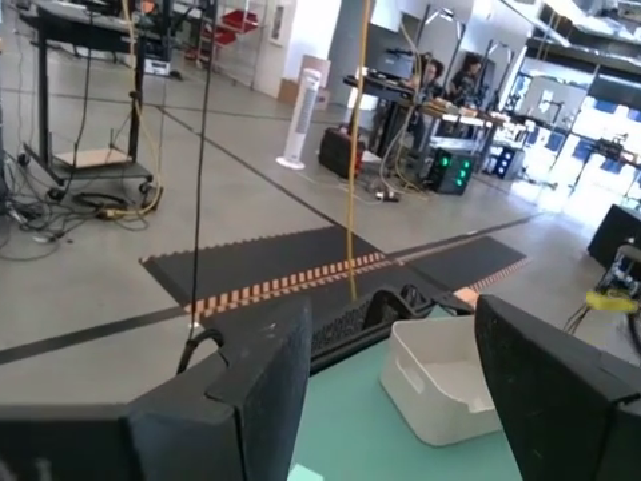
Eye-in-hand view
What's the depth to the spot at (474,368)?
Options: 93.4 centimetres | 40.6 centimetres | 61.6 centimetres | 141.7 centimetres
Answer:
61.6 centimetres
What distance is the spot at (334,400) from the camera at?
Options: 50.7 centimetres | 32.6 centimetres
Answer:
50.7 centimetres
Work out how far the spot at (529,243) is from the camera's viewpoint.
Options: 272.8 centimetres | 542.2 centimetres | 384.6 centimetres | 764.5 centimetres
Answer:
384.6 centimetres
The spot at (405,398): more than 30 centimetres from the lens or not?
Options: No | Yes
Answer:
Yes
